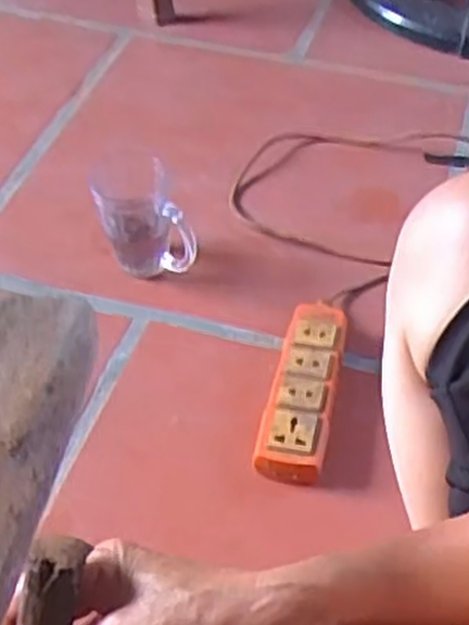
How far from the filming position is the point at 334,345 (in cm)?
81.7

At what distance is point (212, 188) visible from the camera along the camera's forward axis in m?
1.095

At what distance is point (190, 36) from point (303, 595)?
42.76 inches

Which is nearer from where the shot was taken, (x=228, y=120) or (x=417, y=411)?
(x=417, y=411)

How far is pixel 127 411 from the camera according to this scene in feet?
2.646

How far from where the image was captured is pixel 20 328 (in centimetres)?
34.1

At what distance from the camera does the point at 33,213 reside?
1.048m

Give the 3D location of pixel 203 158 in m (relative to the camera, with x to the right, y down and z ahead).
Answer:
(-0.039, -0.197, 1.105)

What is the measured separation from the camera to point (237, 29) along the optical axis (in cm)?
132.2

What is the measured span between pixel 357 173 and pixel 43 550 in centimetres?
78.4

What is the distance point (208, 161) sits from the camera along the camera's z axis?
1.103 meters

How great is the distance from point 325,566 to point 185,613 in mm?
68

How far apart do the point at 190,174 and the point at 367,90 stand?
0.949 feet

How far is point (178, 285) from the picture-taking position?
93.0 centimetres

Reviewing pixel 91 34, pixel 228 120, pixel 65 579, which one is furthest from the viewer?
pixel 91 34

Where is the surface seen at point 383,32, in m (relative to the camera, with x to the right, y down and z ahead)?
(0.221, -0.410, 1.255)

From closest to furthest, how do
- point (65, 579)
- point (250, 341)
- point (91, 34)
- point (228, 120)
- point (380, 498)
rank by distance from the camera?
point (65, 579), point (380, 498), point (250, 341), point (228, 120), point (91, 34)

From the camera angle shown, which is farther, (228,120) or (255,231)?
(228,120)

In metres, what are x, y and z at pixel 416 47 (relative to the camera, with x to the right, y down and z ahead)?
(0.269, -0.389, 1.251)

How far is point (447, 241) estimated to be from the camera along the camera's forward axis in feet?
1.404

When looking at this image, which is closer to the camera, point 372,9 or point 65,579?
point 65,579

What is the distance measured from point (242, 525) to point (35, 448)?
0.459 metres

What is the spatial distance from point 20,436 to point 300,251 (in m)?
0.682
